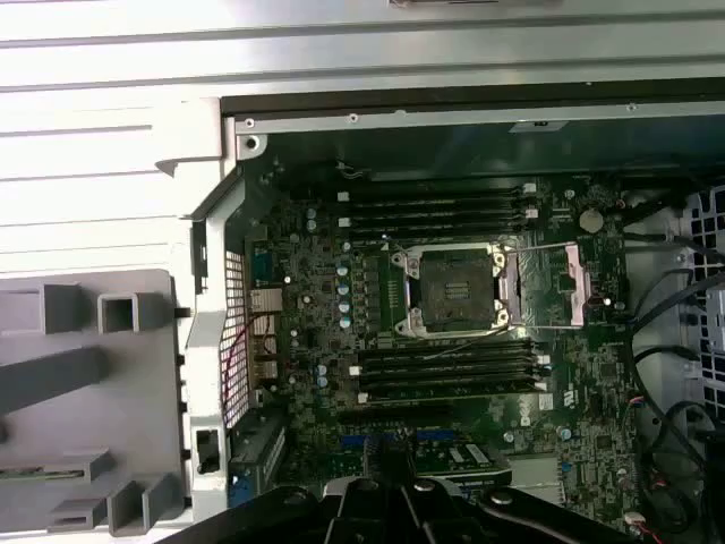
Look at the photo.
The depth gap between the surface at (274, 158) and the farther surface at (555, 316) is 8 cm.
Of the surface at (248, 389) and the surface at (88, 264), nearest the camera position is the surface at (248, 389).
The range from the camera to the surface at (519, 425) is 36 cm.
